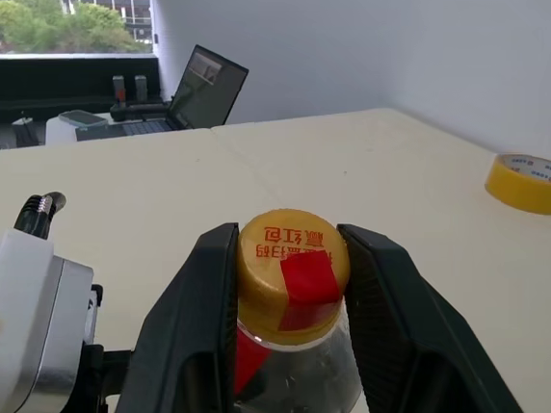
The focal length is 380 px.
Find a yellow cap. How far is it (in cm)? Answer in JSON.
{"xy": [289, 293], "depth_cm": 7.7}
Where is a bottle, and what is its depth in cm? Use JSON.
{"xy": [298, 382], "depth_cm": 10.1}
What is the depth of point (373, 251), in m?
0.078
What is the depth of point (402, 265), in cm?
7.5
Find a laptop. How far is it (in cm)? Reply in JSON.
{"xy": [212, 79], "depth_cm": 90.2}
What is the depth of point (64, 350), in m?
0.097
